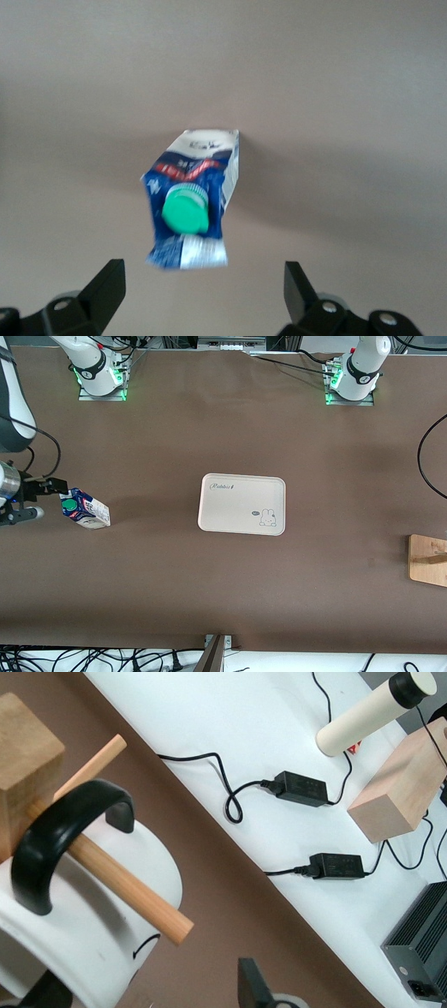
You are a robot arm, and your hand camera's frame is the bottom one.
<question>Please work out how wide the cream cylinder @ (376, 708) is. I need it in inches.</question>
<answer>Close to 2.5 inches.</answer>
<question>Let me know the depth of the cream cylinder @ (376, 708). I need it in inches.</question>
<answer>I'd say 24.0 inches.</answer>
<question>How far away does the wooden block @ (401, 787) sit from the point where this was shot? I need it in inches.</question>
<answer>Depth: 25.7 inches.</answer>
